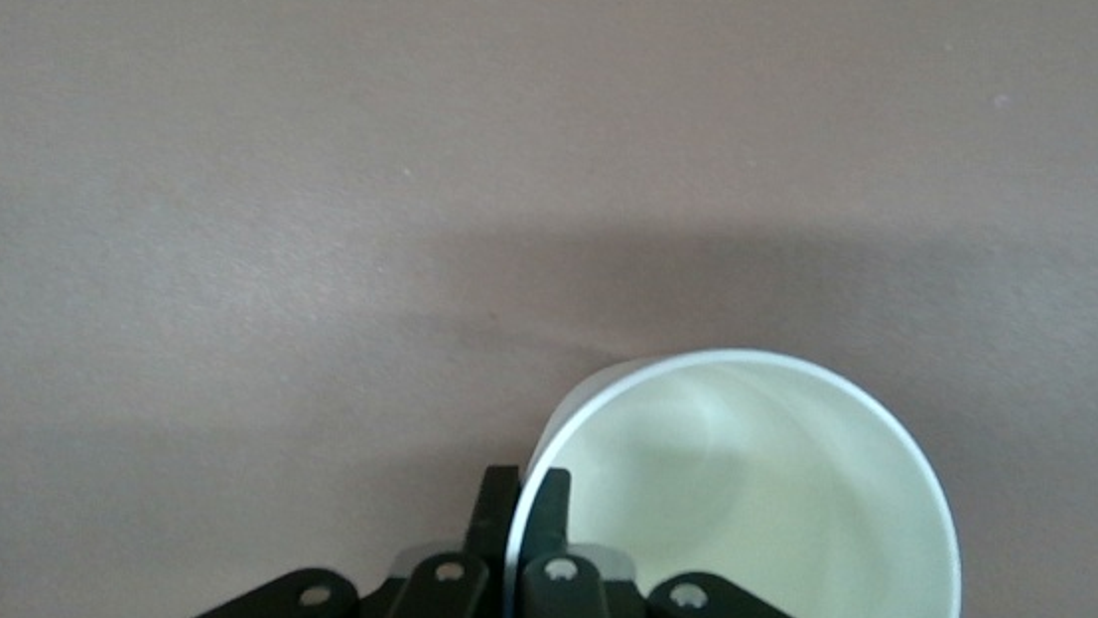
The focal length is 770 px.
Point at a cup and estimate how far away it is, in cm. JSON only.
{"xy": [765, 519], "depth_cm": 19.7}
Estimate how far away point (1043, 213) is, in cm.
22.7
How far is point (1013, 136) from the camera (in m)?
0.228
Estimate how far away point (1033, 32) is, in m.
0.230
